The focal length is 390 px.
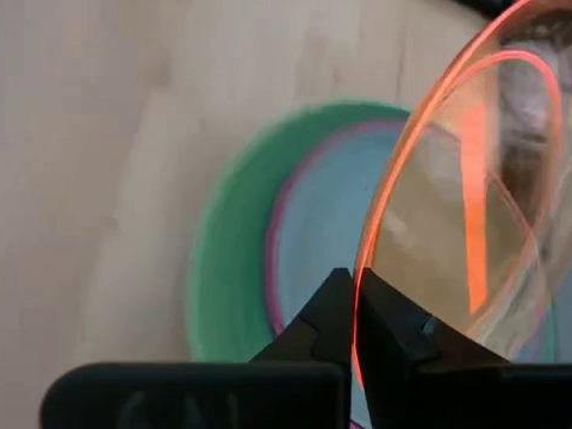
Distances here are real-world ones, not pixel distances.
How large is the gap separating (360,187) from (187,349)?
140 mm

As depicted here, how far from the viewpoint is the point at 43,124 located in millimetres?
228

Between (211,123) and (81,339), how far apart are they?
14.9 cm

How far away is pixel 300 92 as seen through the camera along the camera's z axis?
291mm

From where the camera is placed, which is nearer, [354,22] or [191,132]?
[191,132]

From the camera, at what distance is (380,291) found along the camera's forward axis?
8.6 cm

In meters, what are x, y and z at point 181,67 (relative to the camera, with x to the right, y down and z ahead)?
(-0.070, -0.099, 0.265)

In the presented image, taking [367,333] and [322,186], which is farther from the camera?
[322,186]

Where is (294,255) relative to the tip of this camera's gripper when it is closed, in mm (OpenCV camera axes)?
(-13, 3, 99)

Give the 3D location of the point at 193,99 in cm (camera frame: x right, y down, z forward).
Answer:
(-6.1, -7.7, 26.1)

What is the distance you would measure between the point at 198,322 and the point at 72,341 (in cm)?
7.6

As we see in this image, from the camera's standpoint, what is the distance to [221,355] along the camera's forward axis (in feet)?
0.626

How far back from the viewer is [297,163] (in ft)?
0.732

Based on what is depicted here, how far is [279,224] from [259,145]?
46mm

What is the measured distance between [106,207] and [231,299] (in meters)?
0.091

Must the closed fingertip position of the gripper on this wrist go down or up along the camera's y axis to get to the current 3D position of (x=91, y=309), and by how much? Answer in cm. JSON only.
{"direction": "down", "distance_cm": 3.2}

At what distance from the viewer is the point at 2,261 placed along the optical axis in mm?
205

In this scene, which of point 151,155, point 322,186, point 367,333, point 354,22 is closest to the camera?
point 367,333

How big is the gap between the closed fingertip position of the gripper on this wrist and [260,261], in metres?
0.107

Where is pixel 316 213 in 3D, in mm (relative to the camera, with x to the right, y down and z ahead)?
(18, 0, 223)

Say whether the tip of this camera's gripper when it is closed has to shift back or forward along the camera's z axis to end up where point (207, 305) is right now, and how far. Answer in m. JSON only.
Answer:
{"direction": "forward", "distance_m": 0.082}

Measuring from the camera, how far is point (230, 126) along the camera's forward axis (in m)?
0.265

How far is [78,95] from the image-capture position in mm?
238

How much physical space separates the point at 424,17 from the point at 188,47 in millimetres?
230

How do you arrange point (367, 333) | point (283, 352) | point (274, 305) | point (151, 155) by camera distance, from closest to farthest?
1. point (283, 352)
2. point (367, 333)
3. point (274, 305)
4. point (151, 155)

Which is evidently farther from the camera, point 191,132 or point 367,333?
point 191,132

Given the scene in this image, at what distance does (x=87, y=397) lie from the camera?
3.6 cm
